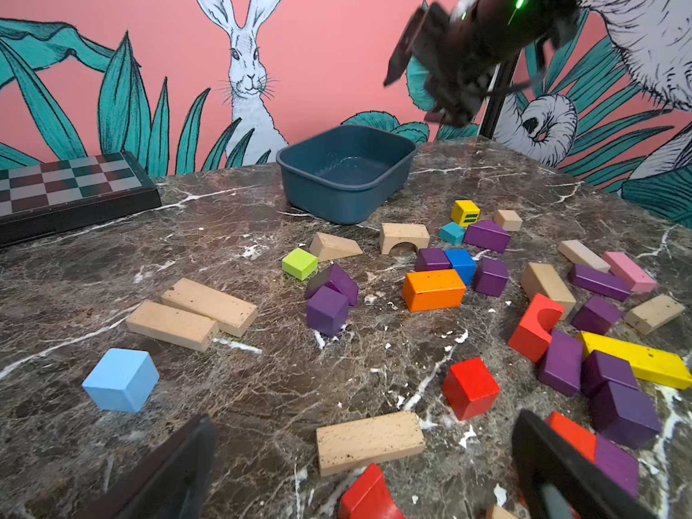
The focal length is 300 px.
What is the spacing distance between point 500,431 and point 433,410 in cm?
5.3

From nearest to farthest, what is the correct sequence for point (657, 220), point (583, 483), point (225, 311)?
point (583, 483) → point (225, 311) → point (657, 220)

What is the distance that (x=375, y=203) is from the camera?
45.2cm

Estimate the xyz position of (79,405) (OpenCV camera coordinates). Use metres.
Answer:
(-0.194, 0.100, 0.235)

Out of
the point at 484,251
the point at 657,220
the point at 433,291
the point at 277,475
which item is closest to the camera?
the point at 277,475

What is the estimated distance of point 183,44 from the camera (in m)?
0.470

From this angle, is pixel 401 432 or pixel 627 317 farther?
pixel 627 317

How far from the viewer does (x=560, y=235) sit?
18.09 inches

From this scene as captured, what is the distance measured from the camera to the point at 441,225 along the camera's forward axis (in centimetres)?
46.4

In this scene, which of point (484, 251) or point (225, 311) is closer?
point (225, 311)

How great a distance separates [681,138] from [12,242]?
103.8 centimetres

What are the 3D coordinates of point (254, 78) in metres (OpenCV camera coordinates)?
(-0.158, -0.295, 0.536)

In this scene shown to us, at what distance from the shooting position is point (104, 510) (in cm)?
6.4

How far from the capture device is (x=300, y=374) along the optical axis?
10.37 inches

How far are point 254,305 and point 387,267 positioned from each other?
0.163 m

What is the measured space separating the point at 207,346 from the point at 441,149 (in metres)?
0.649

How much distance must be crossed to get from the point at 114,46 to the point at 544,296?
0.629 m

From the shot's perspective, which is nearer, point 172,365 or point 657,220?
point 172,365

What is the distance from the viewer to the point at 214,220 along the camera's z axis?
0.427 metres

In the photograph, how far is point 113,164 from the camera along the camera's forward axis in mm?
464

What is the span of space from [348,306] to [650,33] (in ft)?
2.477

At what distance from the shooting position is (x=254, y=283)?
0.342 m

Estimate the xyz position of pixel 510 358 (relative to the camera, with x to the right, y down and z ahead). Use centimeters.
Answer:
(16.0, 9.0, 28.9)
